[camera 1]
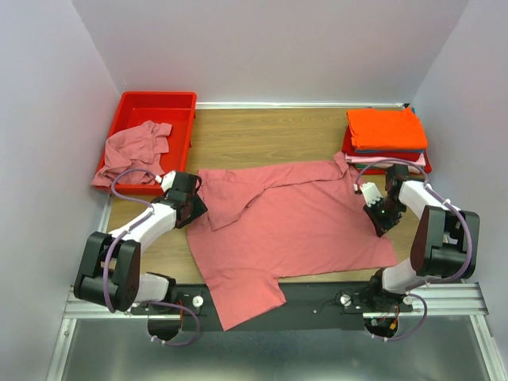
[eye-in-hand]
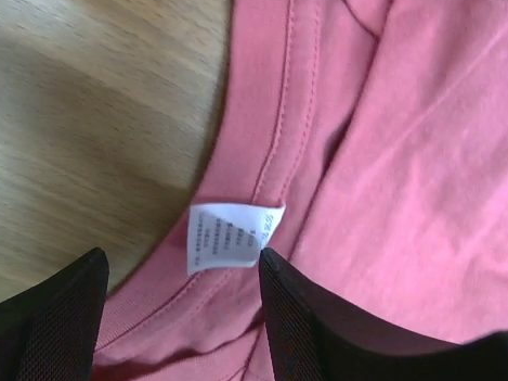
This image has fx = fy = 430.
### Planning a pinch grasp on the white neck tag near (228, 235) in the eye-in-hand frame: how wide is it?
0.030 meters

